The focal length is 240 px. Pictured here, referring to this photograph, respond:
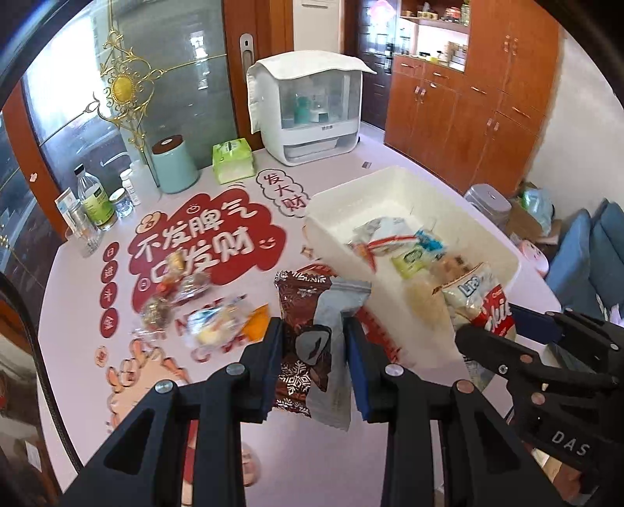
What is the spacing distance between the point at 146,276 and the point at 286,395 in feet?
1.363

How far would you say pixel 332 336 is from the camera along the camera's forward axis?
105 millimetres

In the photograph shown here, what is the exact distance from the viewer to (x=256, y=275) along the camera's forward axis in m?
0.386

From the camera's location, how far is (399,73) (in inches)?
59.36

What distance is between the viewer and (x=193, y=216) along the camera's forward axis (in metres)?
0.484

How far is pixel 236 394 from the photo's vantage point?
68mm

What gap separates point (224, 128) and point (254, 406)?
75.0 cm

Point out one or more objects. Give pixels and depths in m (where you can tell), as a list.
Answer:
- green tissue pack (233, 159): 0.521 m
- pink table (78, 280)
- green-labelled bottle (95, 199)
- dark red snowflake-print packet (298, 312): 0.111 m
- grey packet (332, 343): 0.104 m
- mint canister (174, 165): 0.491 m

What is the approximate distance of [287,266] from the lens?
0.396 meters

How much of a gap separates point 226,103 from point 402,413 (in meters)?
0.763

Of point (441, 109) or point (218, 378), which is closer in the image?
point (218, 378)

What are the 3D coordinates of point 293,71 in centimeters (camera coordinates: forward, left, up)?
(39.0, 3.7, 41.4)

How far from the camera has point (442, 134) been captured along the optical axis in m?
1.530

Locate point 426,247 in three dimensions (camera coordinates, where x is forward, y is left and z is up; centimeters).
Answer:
(40.3, -21.2, 3.0)

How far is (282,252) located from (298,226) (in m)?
0.070

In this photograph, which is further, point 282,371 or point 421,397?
point 282,371

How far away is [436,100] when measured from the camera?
4.546ft

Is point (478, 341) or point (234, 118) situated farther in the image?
point (234, 118)
